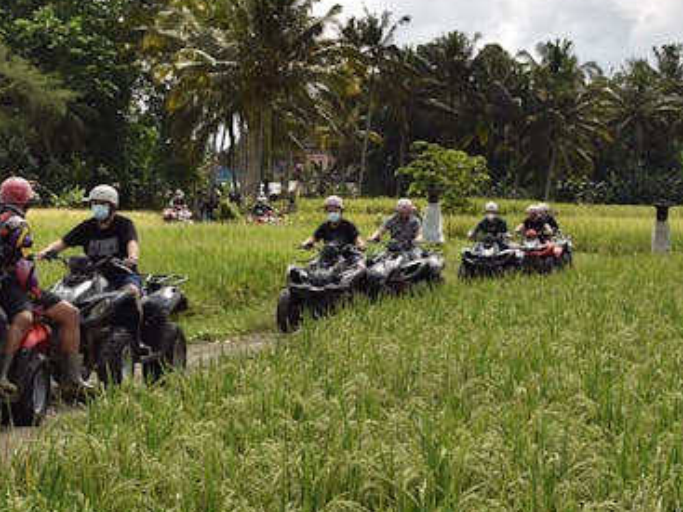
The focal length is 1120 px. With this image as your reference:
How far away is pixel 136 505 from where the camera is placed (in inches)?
167

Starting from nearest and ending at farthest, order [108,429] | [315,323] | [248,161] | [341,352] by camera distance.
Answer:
[108,429], [341,352], [315,323], [248,161]

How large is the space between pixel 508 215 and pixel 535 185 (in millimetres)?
27425

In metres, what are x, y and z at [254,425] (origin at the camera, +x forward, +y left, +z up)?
(5.35, 0.42, -0.80)

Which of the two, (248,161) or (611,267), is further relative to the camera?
(248,161)

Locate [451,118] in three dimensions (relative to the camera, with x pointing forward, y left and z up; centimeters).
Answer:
(6359, -627, 786)

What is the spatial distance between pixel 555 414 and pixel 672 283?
10.3 m

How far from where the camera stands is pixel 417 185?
4071cm

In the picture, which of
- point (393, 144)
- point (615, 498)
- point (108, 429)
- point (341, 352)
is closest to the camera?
point (615, 498)

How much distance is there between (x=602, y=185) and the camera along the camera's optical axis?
72.8 meters

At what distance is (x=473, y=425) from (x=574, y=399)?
90 cm

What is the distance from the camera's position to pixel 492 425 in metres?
5.51

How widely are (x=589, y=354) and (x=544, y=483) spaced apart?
3.80m

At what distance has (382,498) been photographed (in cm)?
432

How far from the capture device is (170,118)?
43696 millimetres

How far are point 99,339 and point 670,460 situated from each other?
5.88 metres

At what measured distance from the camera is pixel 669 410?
5.63 m

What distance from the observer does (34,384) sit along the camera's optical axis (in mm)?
8367

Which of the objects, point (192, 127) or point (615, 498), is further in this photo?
point (192, 127)

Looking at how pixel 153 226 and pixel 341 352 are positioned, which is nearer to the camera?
pixel 341 352

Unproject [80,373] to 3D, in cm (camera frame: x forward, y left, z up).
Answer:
(882, 204, -92)

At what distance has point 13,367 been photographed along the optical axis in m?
8.26

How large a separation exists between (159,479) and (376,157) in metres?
63.6
